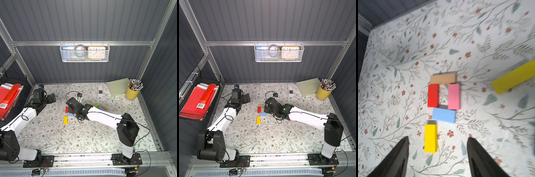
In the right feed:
**Question:** Is the red block near (433, 95) still farther away than 2.8 inches along the line the tool tip is pointing? Return a boolean.
**Answer:** true

**Question:** Given the gripper's current pointing direction, how far ahead of the fingertips is the yellow block near (431, 138)? Measure in inches. Reply in plain English.
**Answer:** Only counting the approach direction, the yellow block near (431, 138) is forward of the fingertip plane by 4.3 inches.

**Question:** side-to-side offset of the plain tan block near (443, 78) from fingertips
Measure in inches. Reply in plain English.
**Answer:** The arm's lateral step to align the jaws with the plain tan block near (443, 78) is 0.3 inches to the right.

**Question:** How far away along the pointing direction is the light blue block near (444, 114) from the gripper fingertips? Measure in inches. Reply in plain English.
**Answer:** The approach depth from the fingertips to the light blue block near (444, 114) is about 5.3 inches.

**Question:** From the jaws, how far left or right is the yellow block near (431, 138)? Measure in inches. Reply in plain English.
**Answer:** Centering the tool tip on the yellow block near (431, 138) calls for a sideways translation of 0.9 inches to the left.

**Question:** With a tolerance of 1.1 inches, is the gripper pointed at the red block near (433, 95)? Return a boolean.
**Answer:** false

